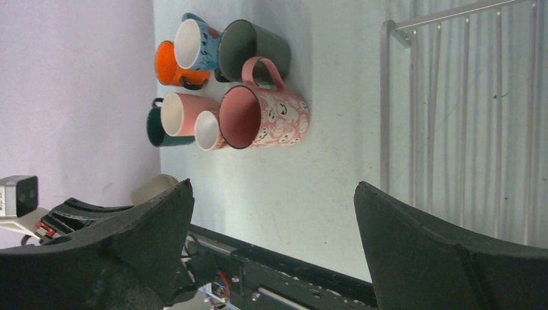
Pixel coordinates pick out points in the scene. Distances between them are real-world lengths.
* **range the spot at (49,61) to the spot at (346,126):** 0.695 meters.
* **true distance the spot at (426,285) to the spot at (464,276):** 0.018 meters.
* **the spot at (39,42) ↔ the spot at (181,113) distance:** 0.416 meters.
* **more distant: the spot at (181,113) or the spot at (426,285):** The spot at (181,113).
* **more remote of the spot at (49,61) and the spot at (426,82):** The spot at (49,61).
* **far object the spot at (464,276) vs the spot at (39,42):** The spot at (39,42).
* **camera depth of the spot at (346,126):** 0.406 meters.
